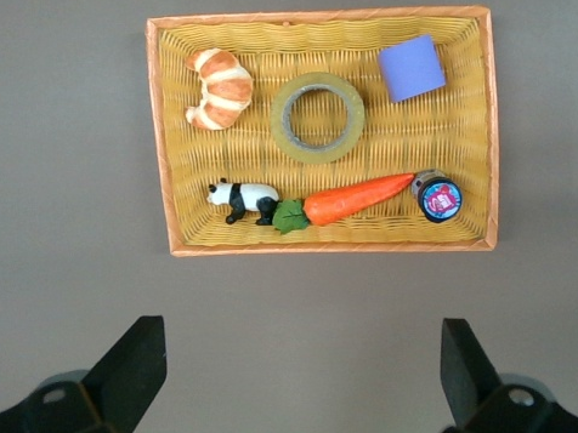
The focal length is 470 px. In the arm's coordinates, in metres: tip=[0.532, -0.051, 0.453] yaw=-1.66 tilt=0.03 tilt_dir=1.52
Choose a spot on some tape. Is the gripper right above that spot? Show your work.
Tape: pixel (279, 118)
Spot straight below the gripper: (335, 186)
Gap right in the picture ≈ -0.063 m
Gap up in the picture ≈ 0.088 m
Picture right, in the arm's axes = (cos(yaw), sin(yaw)) = (cos(-1.66), sin(-1.66)) = (-0.089, -0.996)
Picture up, in the arm's axes = (-sin(yaw), cos(yaw)) = (0.996, -0.089)
Move = gap right × picture right + gap up × picture up = -0.063 × (-0.089, -0.996) + 0.088 × (0.996, -0.089) = (0.093, 0.055) m
Target = tip + move = (0.532, -0.051) + (0.093, 0.055) = (0.625, 0.004) m
Distance to move = √(0.093² + 0.055²) = 0.108 m
Lined up (within 0.02 m)? 0.108 ≥ 0.02, so no
